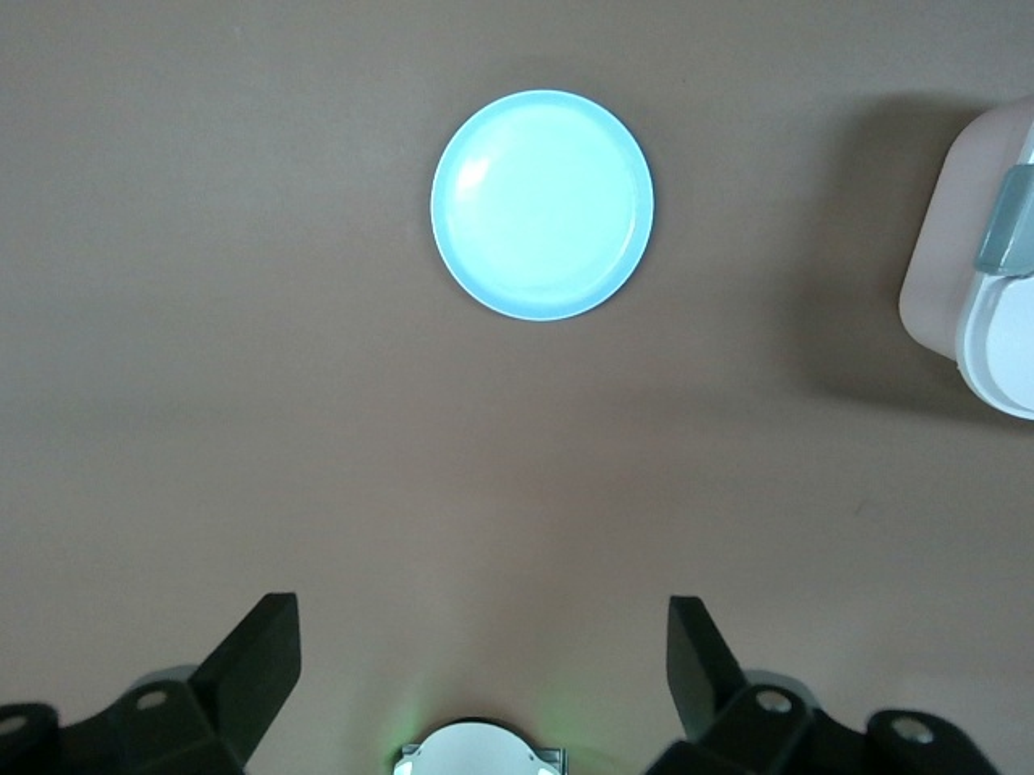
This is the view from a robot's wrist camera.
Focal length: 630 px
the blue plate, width 186mm.
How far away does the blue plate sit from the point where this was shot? 530mm.
